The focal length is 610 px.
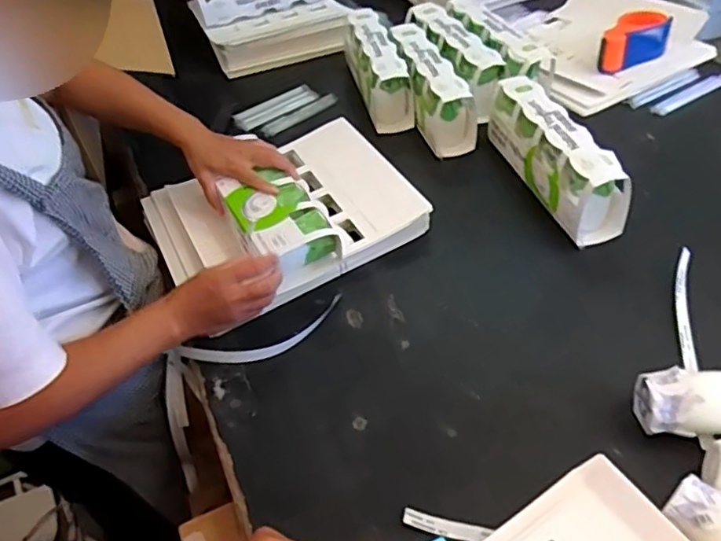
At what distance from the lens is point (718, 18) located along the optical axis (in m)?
2.425

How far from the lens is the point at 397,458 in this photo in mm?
591

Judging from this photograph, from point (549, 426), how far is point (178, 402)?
417 millimetres

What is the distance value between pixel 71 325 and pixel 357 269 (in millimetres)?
333

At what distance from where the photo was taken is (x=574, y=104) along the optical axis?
0.962 metres

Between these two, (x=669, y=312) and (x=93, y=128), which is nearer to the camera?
(x=669, y=312)

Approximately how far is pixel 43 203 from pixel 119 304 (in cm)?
16.3

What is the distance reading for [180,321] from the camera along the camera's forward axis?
2.028 feet

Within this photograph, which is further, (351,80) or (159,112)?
(351,80)

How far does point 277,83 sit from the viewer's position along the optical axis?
3.825 ft

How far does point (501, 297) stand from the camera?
0.729 metres

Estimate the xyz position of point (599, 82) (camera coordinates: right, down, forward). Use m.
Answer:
(0.391, -0.308, 0.997)

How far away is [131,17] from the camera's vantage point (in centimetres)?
101.4

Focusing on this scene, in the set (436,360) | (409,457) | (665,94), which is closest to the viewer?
(409,457)

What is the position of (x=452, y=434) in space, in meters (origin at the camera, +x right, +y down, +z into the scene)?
(0.090, 0.161, 0.597)

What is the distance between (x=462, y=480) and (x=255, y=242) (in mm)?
339

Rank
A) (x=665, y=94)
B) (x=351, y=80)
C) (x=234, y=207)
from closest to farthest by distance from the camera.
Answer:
(x=234, y=207) < (x=665, y=94) < (x=351, y=80)

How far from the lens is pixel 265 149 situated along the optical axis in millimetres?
793

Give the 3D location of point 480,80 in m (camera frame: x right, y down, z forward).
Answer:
(0.183, -0.289, 0.930)

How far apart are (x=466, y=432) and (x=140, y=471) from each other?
0.407 meters

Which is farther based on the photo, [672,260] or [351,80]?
[351,80]

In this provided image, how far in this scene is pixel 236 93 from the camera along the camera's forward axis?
116.4cm

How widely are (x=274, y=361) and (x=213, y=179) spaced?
25.3 centimetres
